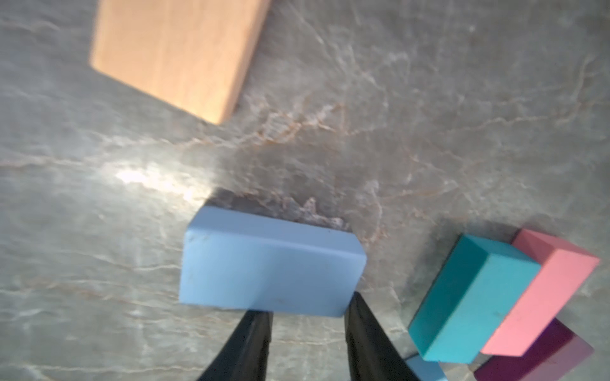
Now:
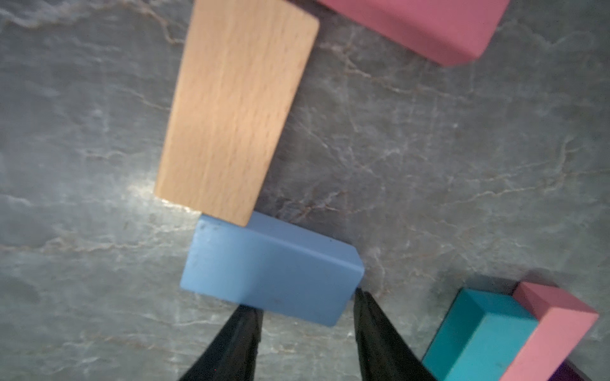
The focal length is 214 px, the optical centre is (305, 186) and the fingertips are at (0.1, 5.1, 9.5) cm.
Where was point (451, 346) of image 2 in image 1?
[447, 297]
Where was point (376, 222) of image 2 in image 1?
[375, 148]
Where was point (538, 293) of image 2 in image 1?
[541, 238]
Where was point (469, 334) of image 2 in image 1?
[468, 281]
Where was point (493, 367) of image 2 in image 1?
[491, 317]
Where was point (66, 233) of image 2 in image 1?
out of view
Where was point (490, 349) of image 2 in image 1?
[490, 296]
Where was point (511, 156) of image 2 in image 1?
[528, 75]
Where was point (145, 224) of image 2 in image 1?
[92, 133]
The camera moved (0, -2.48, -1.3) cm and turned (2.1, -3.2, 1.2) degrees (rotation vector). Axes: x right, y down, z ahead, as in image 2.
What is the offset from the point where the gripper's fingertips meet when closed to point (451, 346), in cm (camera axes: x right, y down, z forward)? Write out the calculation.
Match in image 1: (447, 297)
Lens distortion: small, but non-square pixels can throw off triangulation
Estimated depth ≈ 10.7 cm
Right of the camera ≈ 7.3 cm
Down from the camera ≈ 7.5 cm
From the fingertips = (right, down, depth) - fingertips = (7.3, 7.5, 10.7) - (0.1, 5.1, 9.5) = (7.2, 2.4, 1.2) cm
Is that point where the fingertips would close? no
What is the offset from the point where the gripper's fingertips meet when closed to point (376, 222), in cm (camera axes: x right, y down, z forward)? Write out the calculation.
Match in image 1: (375, 148)
Lens distortion: small
With the camera's turn undone = (375, 148) rotated by (-2.1, 3.2, -1.2) degrees = (387, 154)
Disparity in y = 154 - 222 = -68 px
Pixels from centre = 154 - 186 = -32 px
Depth = (focal length * move down - pixels from centre * move ahead) / disparity = (214 * (-2.48) - (-32) * (-1.3)) / (-68) = (-530.72 - 41.6) / (-68) = -572.32 / (-68) = 8.4 cm
Right of the camera = (x - centre x) * depth / focal length = (376 - 305) * 8.4 / 214 = 2.8 cm
Down from the camera = (y - centre y) * depth / focal length = (222 - 186) * 8.4 / 214 = 1.4 cm
From the fingertips = (right, down, depth) - fingertips = (2.8, 1.4, 8.4) - (0.1, 5.1, 9.5) = (2.7, -3.7, -1.1) cm
Is that point where the fingertips would close? no
